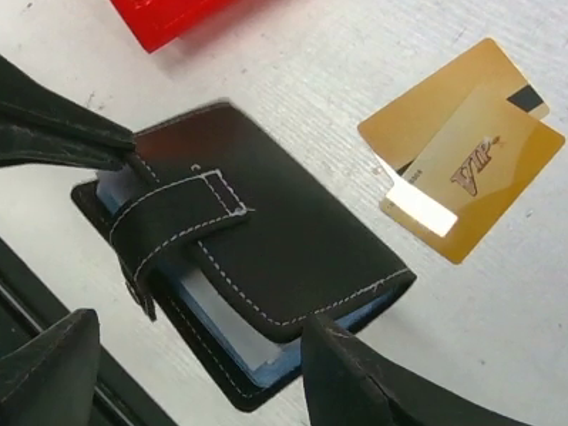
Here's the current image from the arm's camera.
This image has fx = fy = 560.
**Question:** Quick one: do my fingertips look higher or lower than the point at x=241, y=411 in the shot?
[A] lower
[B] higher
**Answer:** [B]

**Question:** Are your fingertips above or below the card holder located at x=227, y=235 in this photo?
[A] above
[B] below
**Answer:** [B]

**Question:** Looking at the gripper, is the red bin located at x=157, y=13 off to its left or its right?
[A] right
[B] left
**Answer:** [B]

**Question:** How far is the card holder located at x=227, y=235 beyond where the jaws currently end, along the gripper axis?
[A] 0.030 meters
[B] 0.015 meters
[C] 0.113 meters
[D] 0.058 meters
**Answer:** [A]

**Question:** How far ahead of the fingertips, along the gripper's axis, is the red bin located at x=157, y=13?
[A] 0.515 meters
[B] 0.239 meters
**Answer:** [B]

